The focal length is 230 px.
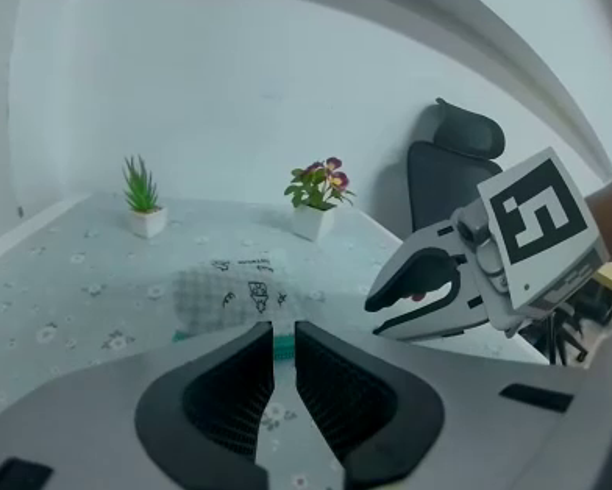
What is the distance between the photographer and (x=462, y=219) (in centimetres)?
16.7

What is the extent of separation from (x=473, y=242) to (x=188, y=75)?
65.0cm

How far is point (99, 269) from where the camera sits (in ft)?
0.831

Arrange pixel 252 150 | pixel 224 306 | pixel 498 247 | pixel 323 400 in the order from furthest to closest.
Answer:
pixel 252 150
pixel 224 306
pixel 498 247
pixel 323 400

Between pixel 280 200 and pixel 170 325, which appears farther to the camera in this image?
pixel 280 200

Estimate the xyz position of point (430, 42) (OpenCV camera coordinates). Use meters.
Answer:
(0.441, -0.656, 0.574)

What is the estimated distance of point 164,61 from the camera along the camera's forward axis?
40.7 cm

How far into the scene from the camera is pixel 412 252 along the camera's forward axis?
22.2cm

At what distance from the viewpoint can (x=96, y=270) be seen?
0.813 feet

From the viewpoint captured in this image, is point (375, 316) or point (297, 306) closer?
point (297, 306)

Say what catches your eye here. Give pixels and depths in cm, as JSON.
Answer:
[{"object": "pouch", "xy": [230, 292], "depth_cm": 19.4}]

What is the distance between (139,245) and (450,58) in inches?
42.29

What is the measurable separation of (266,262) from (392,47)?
2.469 feet

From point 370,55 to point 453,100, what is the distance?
15.22 inches

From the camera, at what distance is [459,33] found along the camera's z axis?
0.582 m

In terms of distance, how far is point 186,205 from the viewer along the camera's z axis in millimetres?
517

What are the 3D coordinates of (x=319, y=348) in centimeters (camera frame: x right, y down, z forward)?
(0.6, 4.1, 9.2)

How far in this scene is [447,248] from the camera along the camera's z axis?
196 mm
